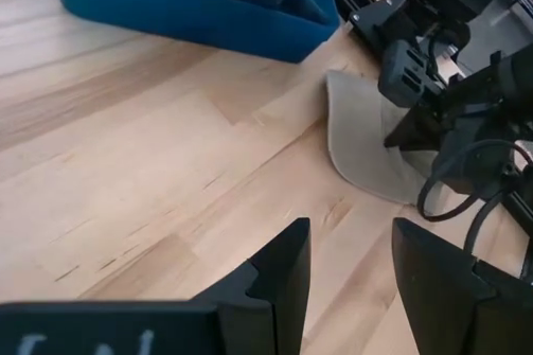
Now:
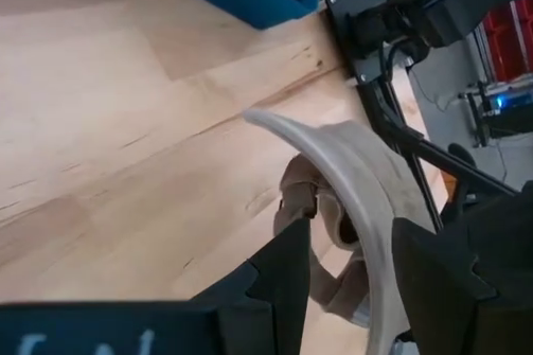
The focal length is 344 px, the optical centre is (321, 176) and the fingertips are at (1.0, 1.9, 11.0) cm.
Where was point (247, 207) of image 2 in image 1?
[326, 218]
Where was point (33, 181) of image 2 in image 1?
[144, 227]
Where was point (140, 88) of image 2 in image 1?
[209, 136]
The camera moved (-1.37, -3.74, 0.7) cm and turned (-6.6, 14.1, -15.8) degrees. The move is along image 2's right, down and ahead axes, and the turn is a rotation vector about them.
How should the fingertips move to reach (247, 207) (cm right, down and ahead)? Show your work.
Match in image 1: (326, 218)
Lens distortion: small
Without the rotation = (326, 218) rotated by (6.6, -14.1, 15.8) degrees = (235, 167)
Shift in y = 167 - 207 = -40 px
Pixels from centre = 167 - 176 = -9 px
Depth = (focal length · move down - pixels from centre · move ahead) / shift = (344 · (-3.74) - (-9) · 0.7) / (-40) = (-1286.56 - (-6.3)) / (-40) = -1280.26 / (-40) = 32.0 cm
Right of the camera = (x - centre x) · depth / focal length = (247 - 321) · 32.0 / 344 = -6.9 cm
Down from the camera = (y - centre y) · depth / focal length = (207 - 176) · 32.0 / 344 = 2.9 cm
From the fingertips = (right, down, depth) - fingertips = (-6.9, 2.9, 32.0) - (1.0, 1.9, 11.0) = (-7.9, 1.0, 21.0) cm
If I closed now, would that point be between the fingertips? no
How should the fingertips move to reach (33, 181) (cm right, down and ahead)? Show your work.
Match in image 1: (144, 227)
Lens distortion: small
Without the rotation = (144, 227) rotated by (6.6, -14.1, 15.8) degrees = (17, 121)
Shift in y = 121 - 181 = -60 px
Pixels from centre = 121 - 176 = -55 px
Depth = (focal length · move down - pixels from centre · move ahead) / shift = (344 · (-3.74) - (-55) · 0.7) / (-60) = (-1286.56 - (-38.5)) / (-60) = -1248.06 / (-60) = 20.8 cm
Right of the camera ≈ -17.7 cm
Down from the camera ≈ 0.3 cm
From the fingertips = (right, down, depth) - fingertips = (-17.7, 0.3, 20.8) - (1.0, 1.9, 11.0) = (-18.7, -1.6, 9.8) cm
If I closed now, would that point be between the fingertips? no
